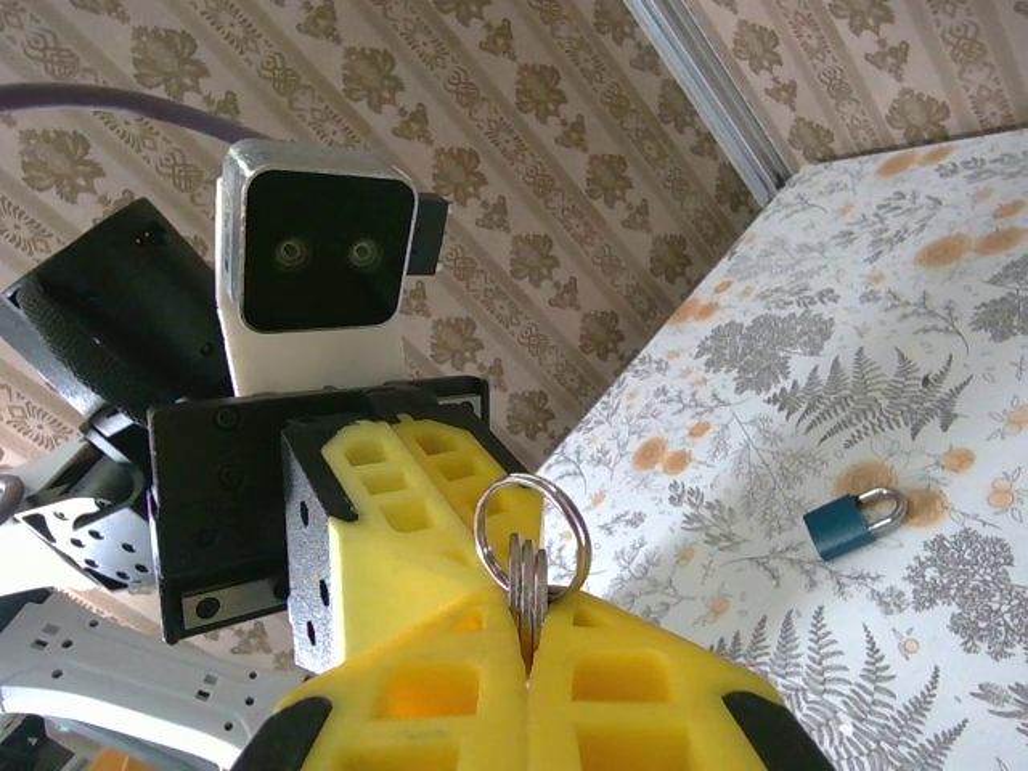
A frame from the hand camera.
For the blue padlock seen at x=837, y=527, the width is 3.2 centimeters.
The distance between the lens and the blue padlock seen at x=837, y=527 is 40.5 centimeters.
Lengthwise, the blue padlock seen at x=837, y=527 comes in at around 6.4 centimeters.
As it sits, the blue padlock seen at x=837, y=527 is 1.5 centimeters tall.
